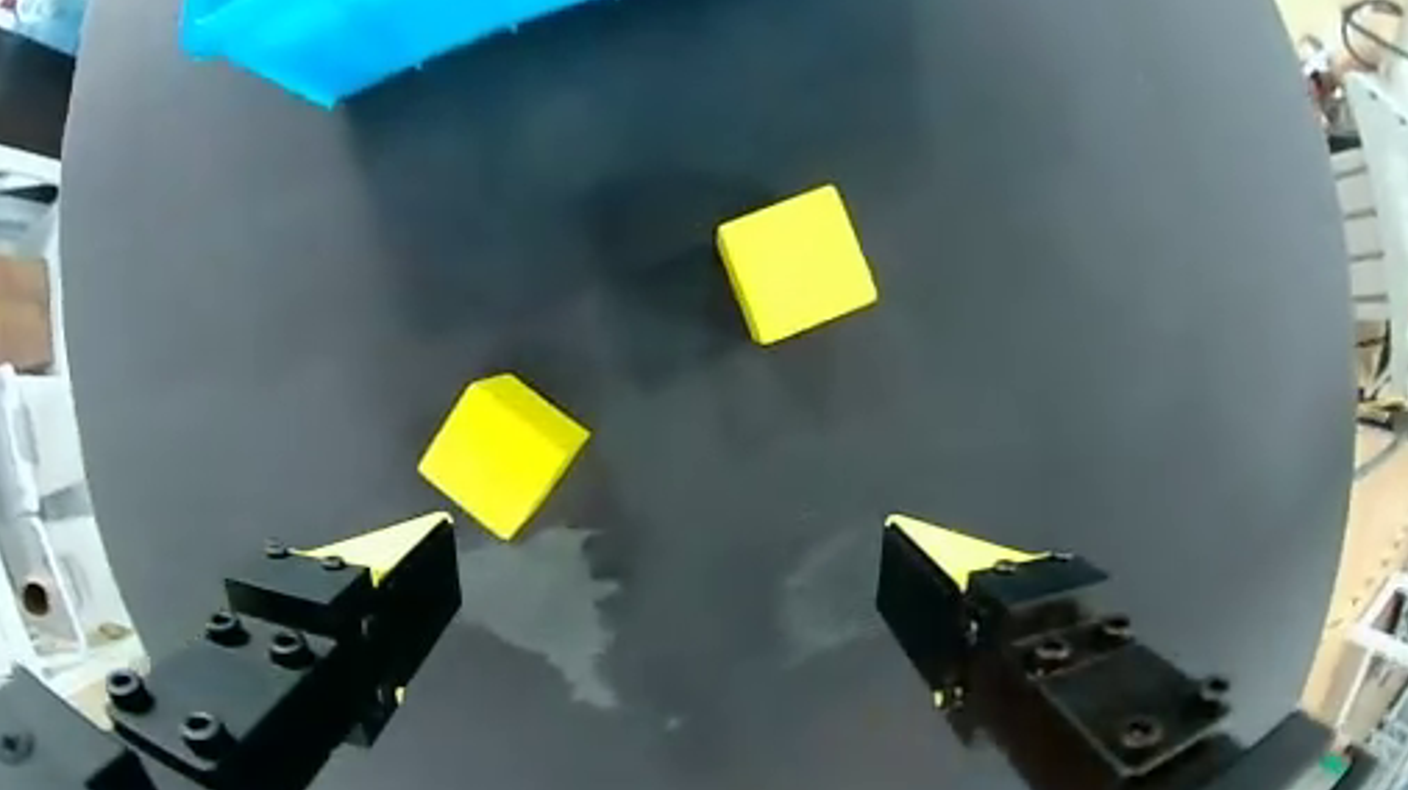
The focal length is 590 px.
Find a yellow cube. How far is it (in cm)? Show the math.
Pixel: (797, 271)
Edges: (735, 288), (855, 241)
Apparent span = sqrt((855 - 735)^2 + (288 - 241)^2) = 129 px
Real span: about 3.1 cm
Distance = focal length * real span / apparent span = 590 * 3.1 / 129 = 14.2 cm
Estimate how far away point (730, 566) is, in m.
0.16
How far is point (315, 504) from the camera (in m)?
0.17
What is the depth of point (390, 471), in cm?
17.1
